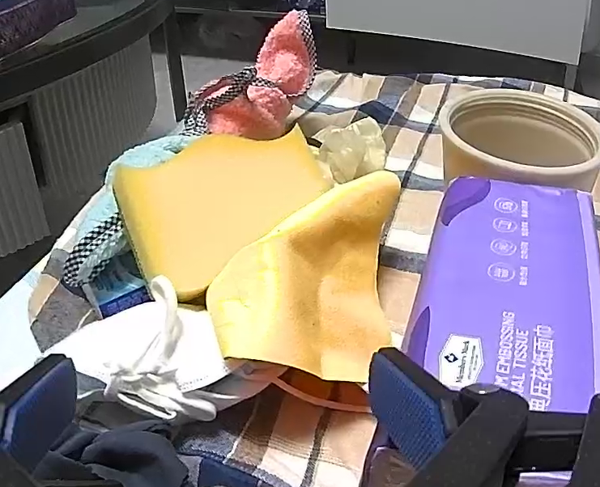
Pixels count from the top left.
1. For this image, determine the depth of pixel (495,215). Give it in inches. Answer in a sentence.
The distance from the camera to pixel (495,215) is 8.9 inches.
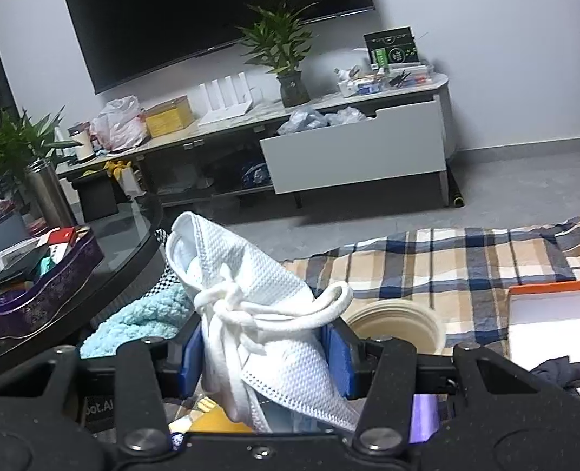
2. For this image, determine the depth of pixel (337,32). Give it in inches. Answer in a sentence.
The distance from the camera to pixel (337,32) is 57.5 inches.
